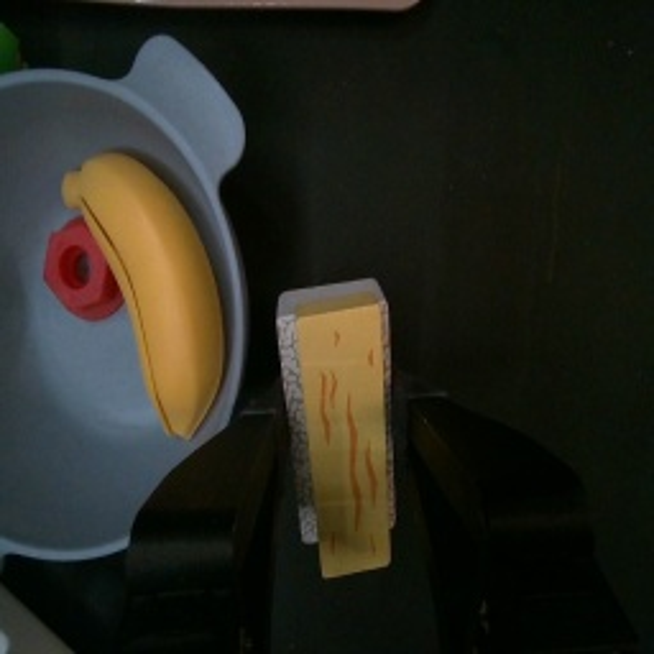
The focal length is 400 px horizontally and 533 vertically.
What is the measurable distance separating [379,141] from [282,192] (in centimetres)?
4.2

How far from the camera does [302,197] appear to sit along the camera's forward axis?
0.528 feet

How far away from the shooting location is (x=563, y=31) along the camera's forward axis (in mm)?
160

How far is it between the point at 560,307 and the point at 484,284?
0.04 m

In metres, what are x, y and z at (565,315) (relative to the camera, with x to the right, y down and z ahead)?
(0.101, -0.005, 0.170)

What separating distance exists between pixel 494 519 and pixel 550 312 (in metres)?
0.12

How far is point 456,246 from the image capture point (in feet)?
0.54

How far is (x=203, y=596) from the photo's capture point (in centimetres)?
6.9

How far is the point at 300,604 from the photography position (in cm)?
17.6

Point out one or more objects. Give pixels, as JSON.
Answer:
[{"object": "egg sushi", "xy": [346, 422]}]

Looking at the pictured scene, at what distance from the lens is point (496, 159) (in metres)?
0.16

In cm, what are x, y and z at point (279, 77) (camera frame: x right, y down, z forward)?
(-1.9, -7.5, 15.7)

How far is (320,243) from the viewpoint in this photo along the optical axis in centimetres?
16.3

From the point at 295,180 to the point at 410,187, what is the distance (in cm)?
4.7

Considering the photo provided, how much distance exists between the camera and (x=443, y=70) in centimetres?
15.9
